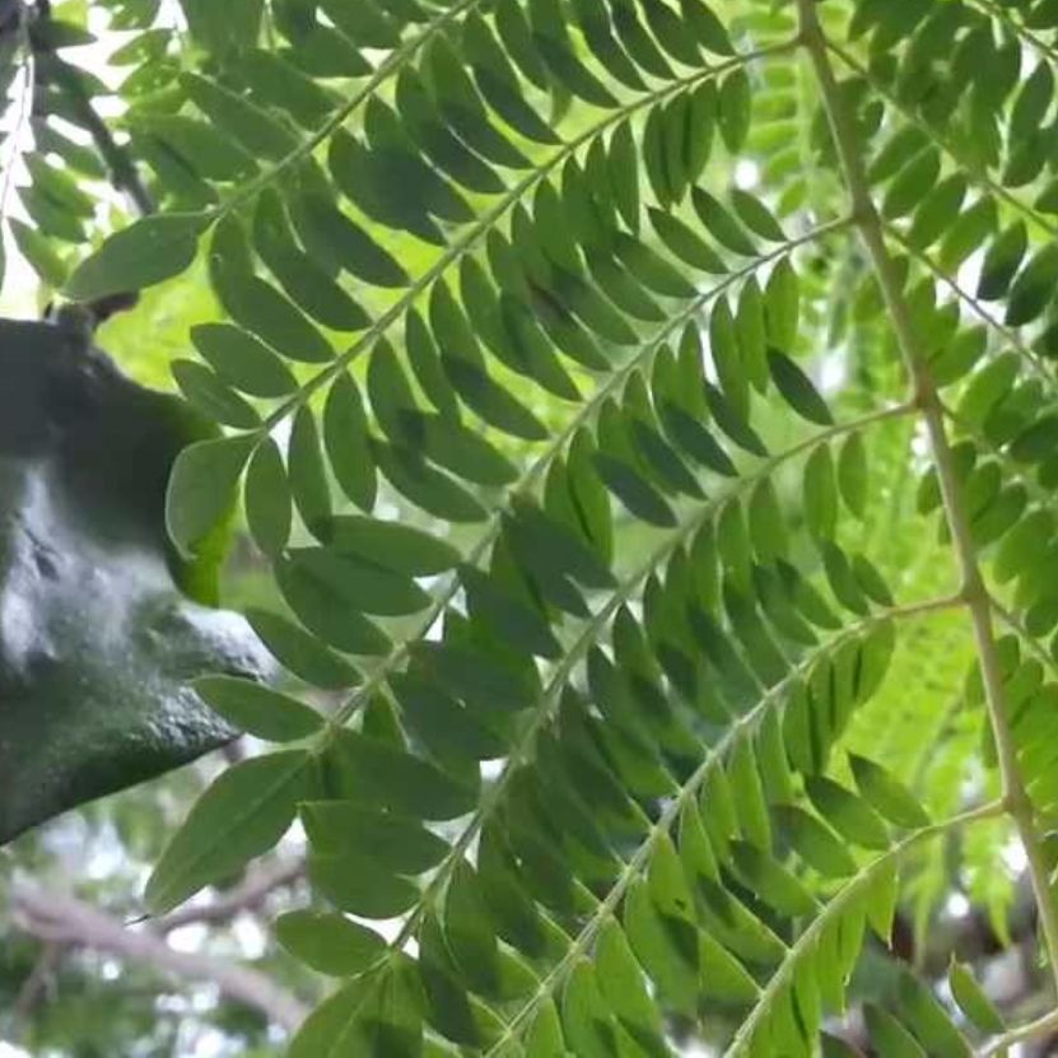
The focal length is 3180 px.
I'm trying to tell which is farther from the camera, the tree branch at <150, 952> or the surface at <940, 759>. Of the tree branch at <150, 952> and the surface at <940, 759>, the one farther from the camera is the tree branch at <150, 952>.
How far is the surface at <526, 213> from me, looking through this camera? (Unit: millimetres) Relative to the camera, the surface at <526, 213> sits at a depth of 2198 millimetres.
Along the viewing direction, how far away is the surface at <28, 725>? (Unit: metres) Seen from the camera, the surface at <28, 725> lies at a depth of 2.177 metres.
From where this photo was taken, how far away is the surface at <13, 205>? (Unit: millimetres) The depth of the surface at <13, 205> is 2383 millimetres.
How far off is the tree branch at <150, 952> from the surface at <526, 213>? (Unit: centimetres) Straight-line distance, the surface at <526, 213> to the tree branch at <150, 952>: 206.5 centimetres.
